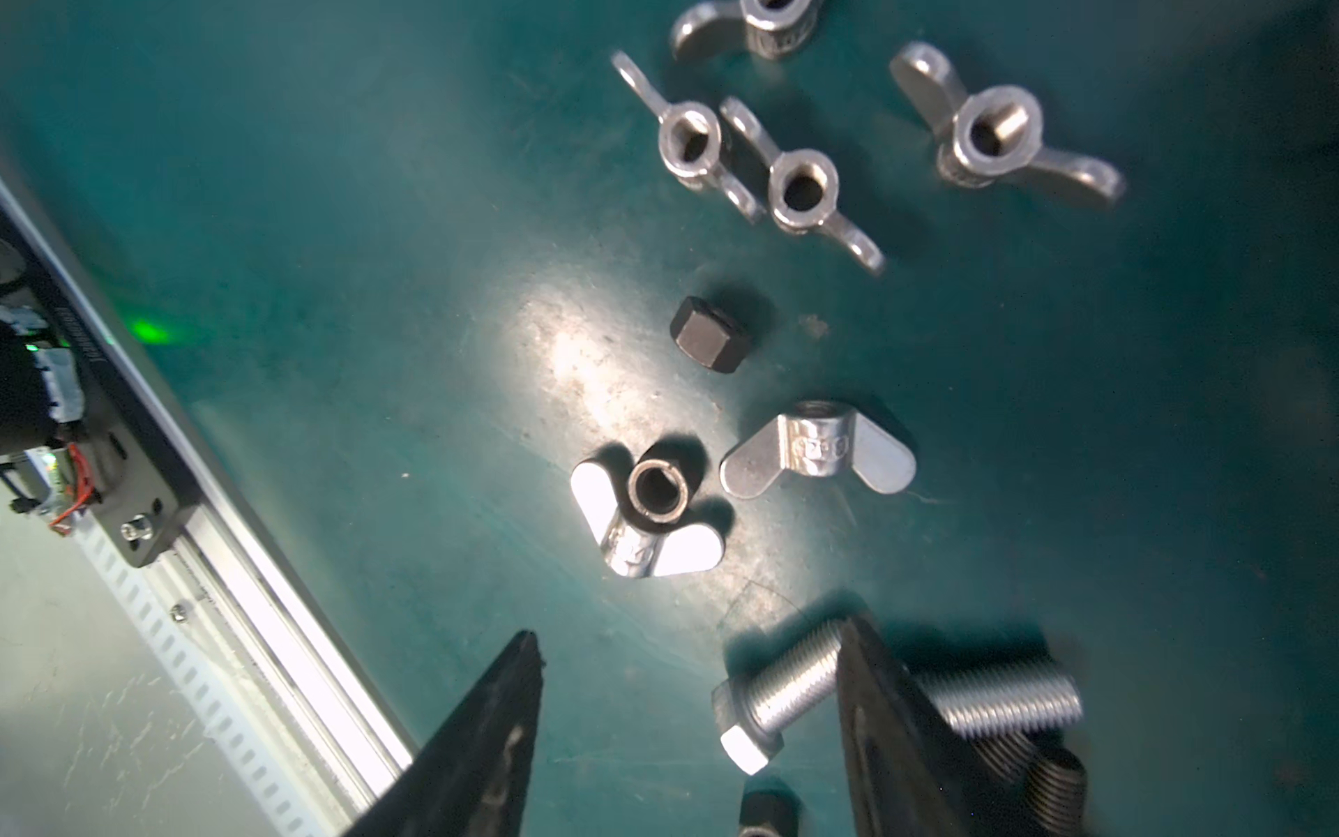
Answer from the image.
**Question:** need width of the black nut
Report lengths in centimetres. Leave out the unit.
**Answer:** 1.4

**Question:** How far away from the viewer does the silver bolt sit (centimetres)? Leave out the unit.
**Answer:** 14.6

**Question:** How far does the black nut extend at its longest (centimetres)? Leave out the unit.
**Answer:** 2.2

